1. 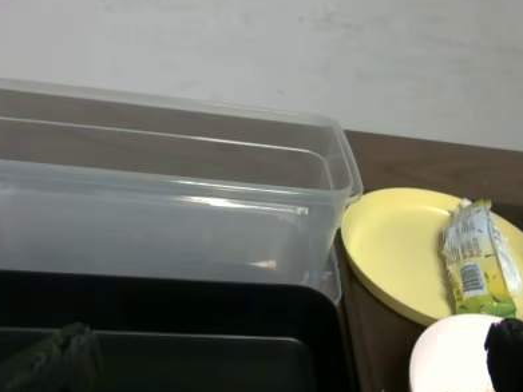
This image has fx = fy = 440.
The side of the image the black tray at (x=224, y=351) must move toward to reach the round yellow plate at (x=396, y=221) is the right.
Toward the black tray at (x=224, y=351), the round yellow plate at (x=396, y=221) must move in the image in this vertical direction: down.
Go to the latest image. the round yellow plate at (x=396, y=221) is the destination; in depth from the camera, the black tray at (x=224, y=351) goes farther
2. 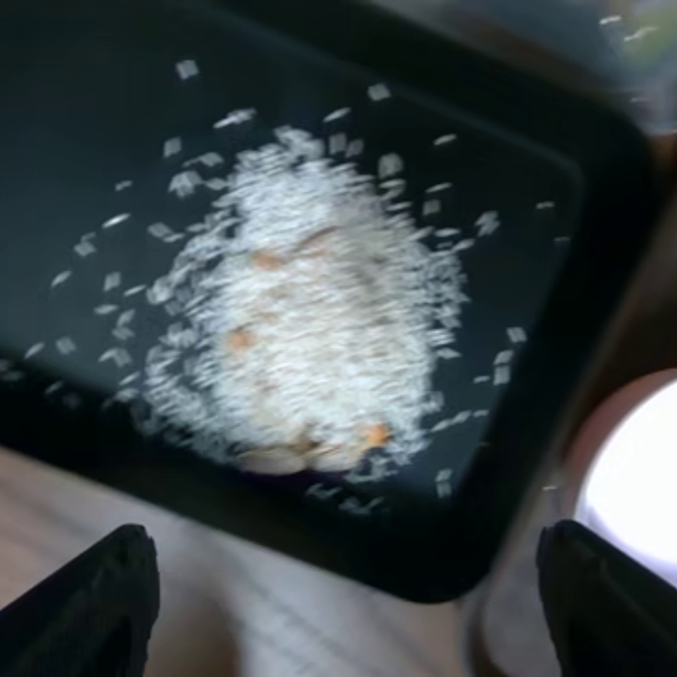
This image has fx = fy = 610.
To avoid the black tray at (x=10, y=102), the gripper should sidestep right.
